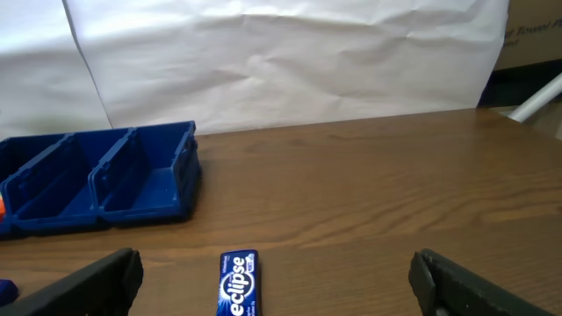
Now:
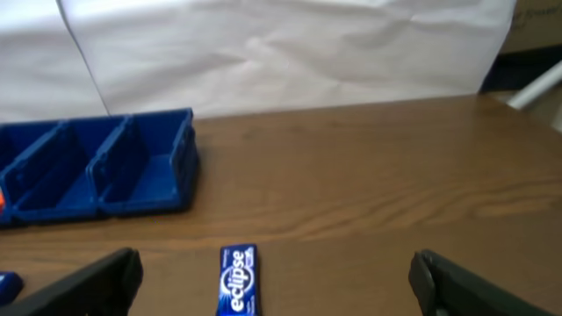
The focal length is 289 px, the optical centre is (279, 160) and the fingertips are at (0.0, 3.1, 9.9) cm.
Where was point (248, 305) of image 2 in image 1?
[248, 310]
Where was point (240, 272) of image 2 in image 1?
[240, 277]
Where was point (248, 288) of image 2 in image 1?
[248, 293]
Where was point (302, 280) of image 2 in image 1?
[304, 286]
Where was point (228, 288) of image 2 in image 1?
[228, 293]
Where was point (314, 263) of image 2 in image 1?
[317, 269]
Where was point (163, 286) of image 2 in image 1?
[162, 294]
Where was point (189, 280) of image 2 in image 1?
[188, 287]
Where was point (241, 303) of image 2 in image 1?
[241, 308]
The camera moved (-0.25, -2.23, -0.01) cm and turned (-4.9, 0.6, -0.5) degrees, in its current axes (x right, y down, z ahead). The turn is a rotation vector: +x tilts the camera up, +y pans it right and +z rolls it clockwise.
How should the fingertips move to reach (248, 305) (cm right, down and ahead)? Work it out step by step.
Same point in image 1: (248, 310)
Lens distortion: small
Without the rotation = (248, 310) rotated by (4.9, -0.6, 0.5) degrees = (245, 280)
Shift in y = 280 - 305 = -25 px
Pixels from centre = 280 - 160 = 120 px
Depth = (focal length · move down - pixels from centre · move ahead) / shift = (289 · (-2.23) - 120 · (-0.01)) / (-25) = (-644.47 - (-1.2)) / (-25) = -643.27 / (-25) = 25.7 cm
Right of the camera = (x - centre x) · depth / focal length = (248 - 279) · 25.7 / 289 = -2.8 cm
Down from the camera = (y - centre y) · depth / focal length = (305 - 160) · 25.7 / 289 = 12.9 cm
From the fingertips = (right, down, depth) - fingertips = (-2.8, 12.9, 25.7) - (0.0, 3.1, 9.9) = (-2.8, 9.8, 15.8) cm
Would closing now pinch that exact spot? no
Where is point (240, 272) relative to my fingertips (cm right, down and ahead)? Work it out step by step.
Same point in image 1: (240, 277)
Lens distortion: small
Without the rotation = (240, 277) rotated by (4.9, -0.6, 0.5) degrees = (237, 249)
Shift in y = 249 - 272 = -23 px
Pixels from centre = 249 - 160 = 89 px
Depth = (focal length · move down - pixels from centre · move ahead) / shift = (289 · (-2.23) - 89 · (-0.01)) / (-23) = (-644.47 - (-0.89)) / (-23) = -643.58 / (-23) = 28.0 cm
Right of the camera = (x - centre x) · depth / focal length = (240 - 279) · 28.0 / 289 = -3.8 cm
Down from the camera = (y - centre y) · depth / focal length = (272 - 160) · 28.0 / 289 = 10.9 cm
From the fingertips = (right, down, depth) - fingertips = (-3.8, 10.9, 28.0) - (0.0, 3.1, 9.9) = (-3.8, 7.8, 18.1) cm
Would closing now pinch that exact spot? no
